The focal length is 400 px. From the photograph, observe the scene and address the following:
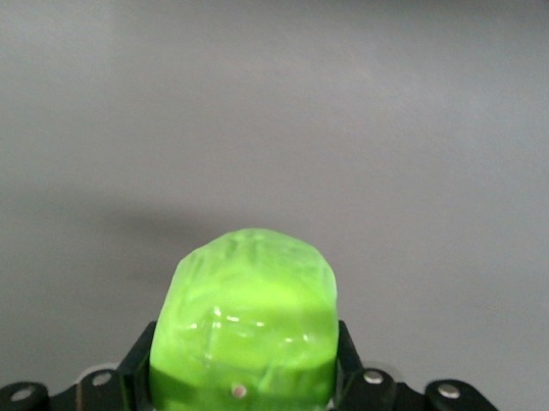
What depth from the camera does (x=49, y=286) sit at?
50.3 cm

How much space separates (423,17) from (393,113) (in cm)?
10.6

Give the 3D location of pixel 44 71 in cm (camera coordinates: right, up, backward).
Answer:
(-26.8, 15.6, -45.0)

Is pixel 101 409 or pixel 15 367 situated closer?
pixel 101 409

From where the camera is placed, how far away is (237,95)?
1.482 feet

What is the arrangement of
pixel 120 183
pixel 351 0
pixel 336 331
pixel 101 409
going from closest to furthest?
pixel 101 409 → pixel 336 331 → pixel 351 0 → pixel 120 183

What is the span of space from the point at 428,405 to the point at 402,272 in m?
0.404

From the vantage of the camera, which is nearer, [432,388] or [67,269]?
[432,388]

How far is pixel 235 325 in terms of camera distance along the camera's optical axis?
0.357ft

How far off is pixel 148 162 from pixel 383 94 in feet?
0.933

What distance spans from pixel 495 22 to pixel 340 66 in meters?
0.173

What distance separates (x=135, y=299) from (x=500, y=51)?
0.523 meters

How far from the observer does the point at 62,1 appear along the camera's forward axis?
43.4 centimetres

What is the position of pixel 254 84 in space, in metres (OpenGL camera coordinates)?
(-0.023, 0.138, -0.449)

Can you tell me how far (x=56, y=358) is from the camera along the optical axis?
0.525m

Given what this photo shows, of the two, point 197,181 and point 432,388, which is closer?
point 432,388

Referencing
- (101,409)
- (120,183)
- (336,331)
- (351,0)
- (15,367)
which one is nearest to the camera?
(101,409)

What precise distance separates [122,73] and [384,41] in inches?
11.72

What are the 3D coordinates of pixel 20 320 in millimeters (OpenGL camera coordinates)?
(-338, -154, -514)

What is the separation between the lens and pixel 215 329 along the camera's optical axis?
10.9 centimetres

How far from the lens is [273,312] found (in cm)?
11.2

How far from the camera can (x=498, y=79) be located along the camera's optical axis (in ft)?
1.454

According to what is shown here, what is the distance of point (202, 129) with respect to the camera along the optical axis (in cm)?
46.0
